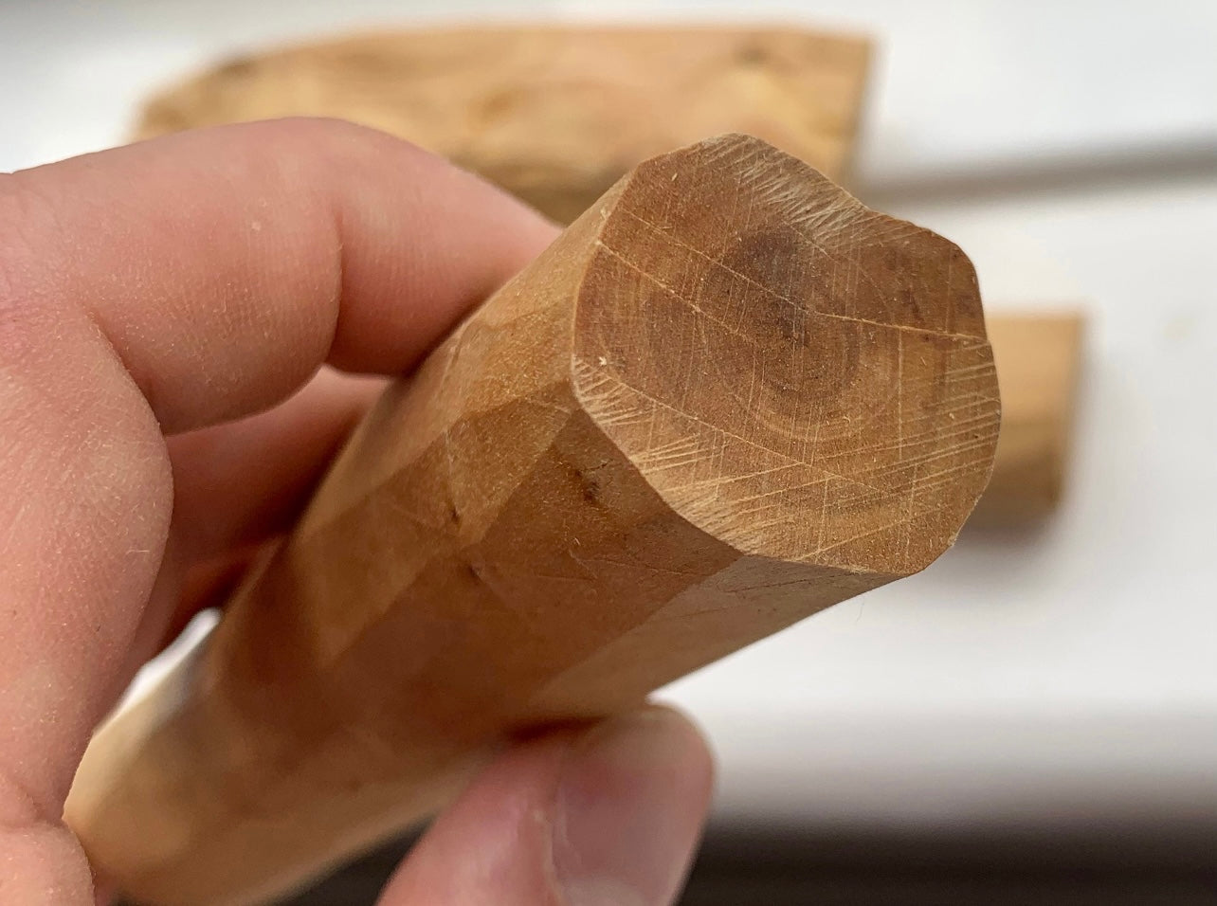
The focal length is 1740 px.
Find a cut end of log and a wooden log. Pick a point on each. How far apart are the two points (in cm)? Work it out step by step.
Cut end of log: at (785, 361), depth ≈ 10.4 cm
Wooden log: at (553, 97), depth ≈ 23.2 cm
Gap in the image plane ≈ 4.6 cm
Depth gap = 23.2 - 10.4 = 12.8 cm
Total distance = √(gap in the image plane² + depth gap²) = √(4.6² + 12.8²) = 13.6 cm
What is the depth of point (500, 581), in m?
0.11
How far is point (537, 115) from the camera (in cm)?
23.1
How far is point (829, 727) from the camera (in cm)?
19.8
